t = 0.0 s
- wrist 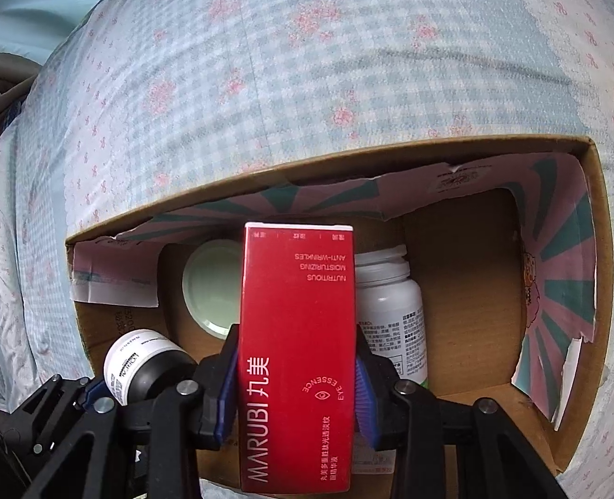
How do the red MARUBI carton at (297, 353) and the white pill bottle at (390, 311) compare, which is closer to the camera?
The red MARUBI carton.
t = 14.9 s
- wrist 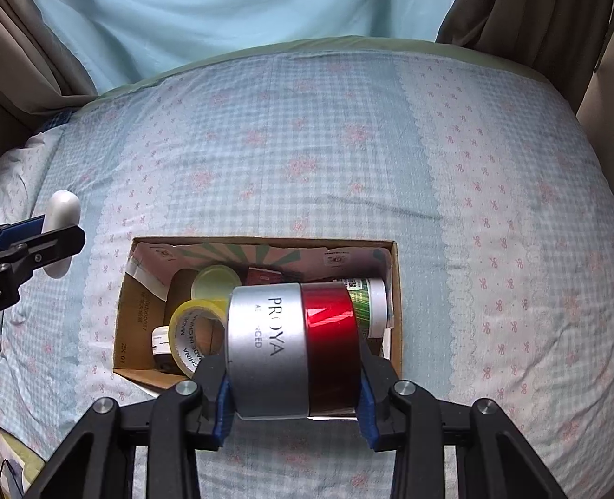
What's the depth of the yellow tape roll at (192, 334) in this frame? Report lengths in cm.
Roughly 31.8 cm.
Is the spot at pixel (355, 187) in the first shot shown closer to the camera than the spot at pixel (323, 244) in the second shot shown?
Yes.
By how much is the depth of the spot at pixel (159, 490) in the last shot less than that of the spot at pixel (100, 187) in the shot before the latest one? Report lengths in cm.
23.4 cm.
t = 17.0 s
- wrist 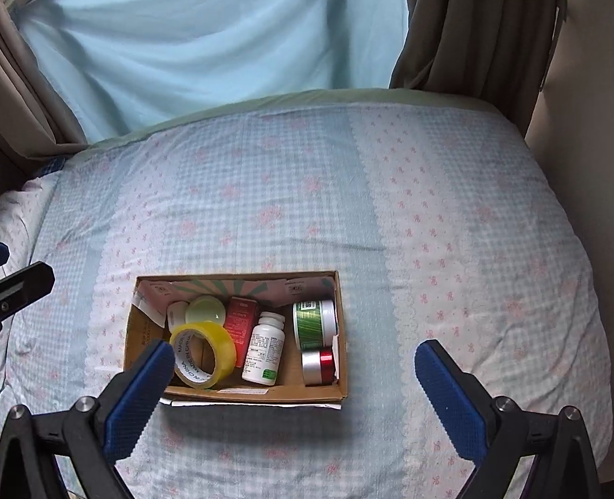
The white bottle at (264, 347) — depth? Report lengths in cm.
Roughly 37.8 cm.
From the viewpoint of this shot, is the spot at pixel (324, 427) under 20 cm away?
No.
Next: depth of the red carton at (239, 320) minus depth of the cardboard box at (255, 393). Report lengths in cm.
Roughly 8.2 cm.
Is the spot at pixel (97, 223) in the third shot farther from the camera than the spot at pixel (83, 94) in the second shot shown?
No.
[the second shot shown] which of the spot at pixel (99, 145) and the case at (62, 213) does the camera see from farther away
The spot at pixel (99, 145).
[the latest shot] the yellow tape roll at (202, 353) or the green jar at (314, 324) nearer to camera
The green jar.
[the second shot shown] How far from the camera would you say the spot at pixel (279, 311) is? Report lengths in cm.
Roughly 8.8 cm.
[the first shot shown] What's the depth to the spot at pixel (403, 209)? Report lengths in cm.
Roughly 15.6 cm.
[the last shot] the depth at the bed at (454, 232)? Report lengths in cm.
Roughly 48.0 cm.
